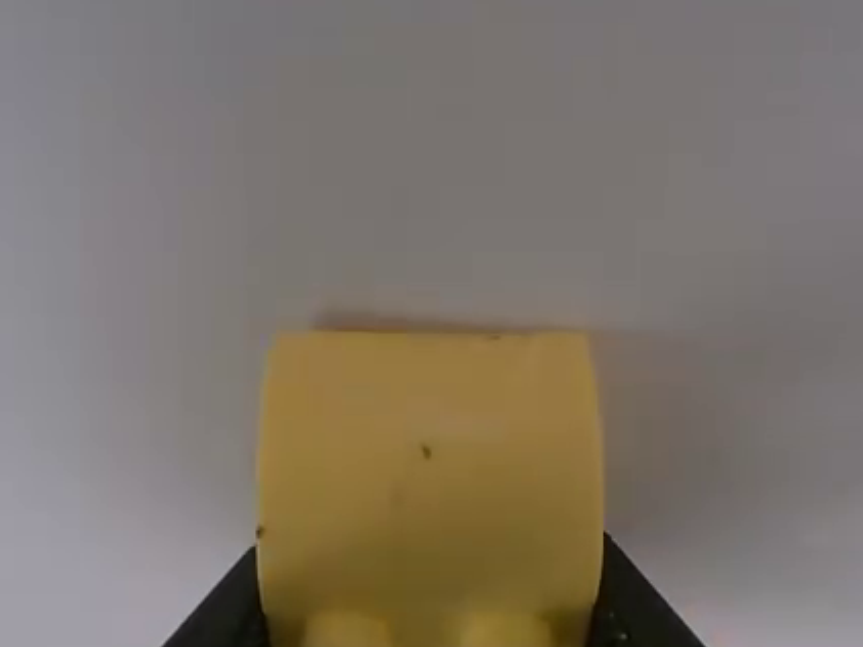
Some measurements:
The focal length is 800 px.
The gap from the gripper tips to the yellow block near (428, 480) is around 2.9 cm.
